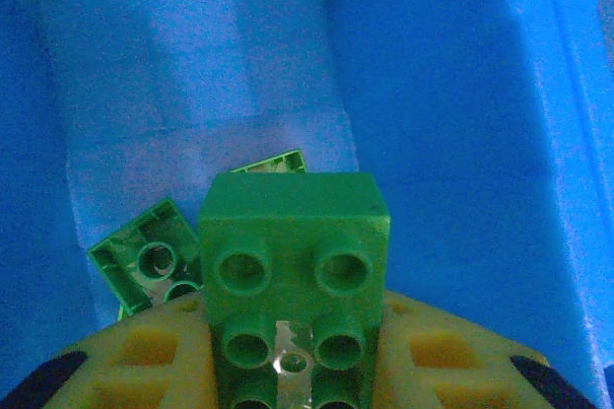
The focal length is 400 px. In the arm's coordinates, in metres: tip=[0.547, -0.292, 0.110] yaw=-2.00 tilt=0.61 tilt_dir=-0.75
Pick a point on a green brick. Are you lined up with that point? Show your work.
Green brick: at (294, 249)
Where the gripper would land if lowered vertically: (294, 311)
Gap right in the picture ≈ -0.007 m
Gap up in the picture ≈ 0.018 m
Picture right, in the arm's axes = (cos(yaw), sin(yaw)) = (cos(-2.00), sin(-2.00)) = (-0.416, -0.909)
Picture up, in the arm's axes = (-sin(yaw), cos(yaw)) = (0.909, -0.416)
Move = gap right × picture right + gap up × picture up = -0.007 × (-0.416, -0.909) + 0.018 × (0.909, -0.416) = (0.019, -0.001) m
Target = tip + move = (0.547, -0.292) + (0.019, -0.001) = (0.566, -0.293) m
Length of the move = √(0.019² + (-0.001)²) = 0.019 m
Lined up (within 0.02 m)? 0.019 < 0.02, so yes
